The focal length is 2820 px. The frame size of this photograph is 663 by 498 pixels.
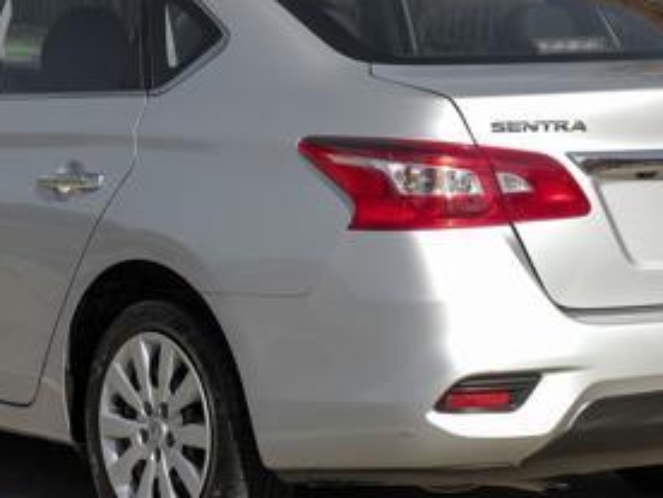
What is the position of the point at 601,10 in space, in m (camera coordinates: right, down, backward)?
(0.71, -0.63, -7.45)

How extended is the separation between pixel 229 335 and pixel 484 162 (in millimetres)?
784

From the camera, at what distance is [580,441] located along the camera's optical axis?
6.52 meters

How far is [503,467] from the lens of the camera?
6.53 m

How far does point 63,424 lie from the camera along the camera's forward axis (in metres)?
7.34

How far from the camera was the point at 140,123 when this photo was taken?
7117mm

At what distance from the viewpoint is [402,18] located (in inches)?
282

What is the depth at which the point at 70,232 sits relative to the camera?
283 inches

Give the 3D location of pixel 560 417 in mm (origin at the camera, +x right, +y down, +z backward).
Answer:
(523, 384, -6460)

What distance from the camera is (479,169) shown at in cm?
640

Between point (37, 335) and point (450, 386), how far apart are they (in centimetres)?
141

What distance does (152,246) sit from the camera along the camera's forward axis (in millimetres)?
6915

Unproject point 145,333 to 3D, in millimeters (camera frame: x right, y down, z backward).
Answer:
(-464, 210, -7025)

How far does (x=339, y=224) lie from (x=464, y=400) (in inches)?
19.5

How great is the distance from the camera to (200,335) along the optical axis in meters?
6.85

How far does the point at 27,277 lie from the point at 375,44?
3.79ft
